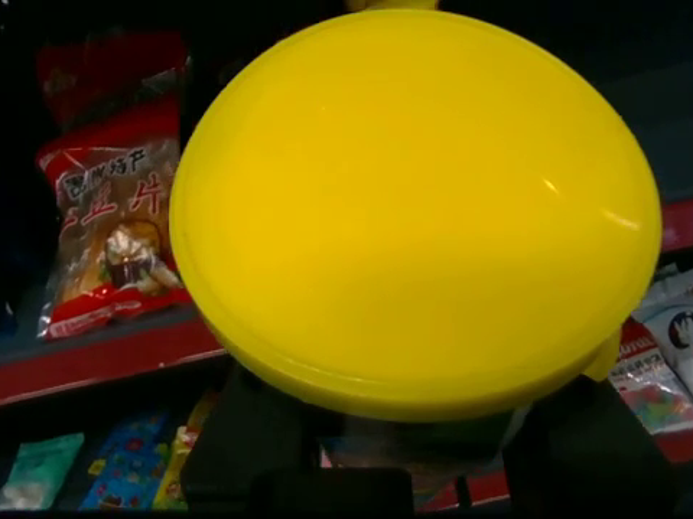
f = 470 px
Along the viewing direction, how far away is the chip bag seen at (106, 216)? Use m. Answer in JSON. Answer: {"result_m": 0.520}
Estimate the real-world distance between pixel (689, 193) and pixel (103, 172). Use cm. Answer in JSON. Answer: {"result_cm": 60.5}
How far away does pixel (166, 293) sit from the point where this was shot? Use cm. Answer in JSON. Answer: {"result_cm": 48.4}
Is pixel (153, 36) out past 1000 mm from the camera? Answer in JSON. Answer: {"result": false}
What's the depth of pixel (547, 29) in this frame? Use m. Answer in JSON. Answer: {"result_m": 0.618}
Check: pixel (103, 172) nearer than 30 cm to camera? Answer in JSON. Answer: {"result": false}
